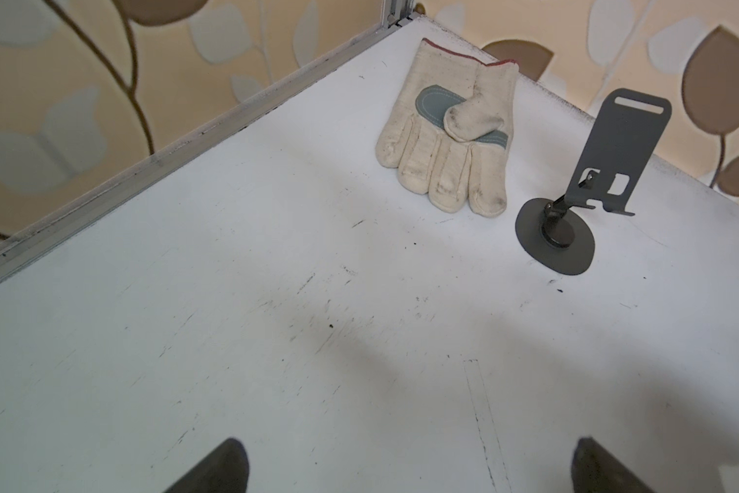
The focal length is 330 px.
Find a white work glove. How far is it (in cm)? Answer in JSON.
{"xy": [447, 148], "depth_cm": 33.0}
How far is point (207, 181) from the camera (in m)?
0.276
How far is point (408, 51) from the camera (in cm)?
42.6
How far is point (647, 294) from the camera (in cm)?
31.6
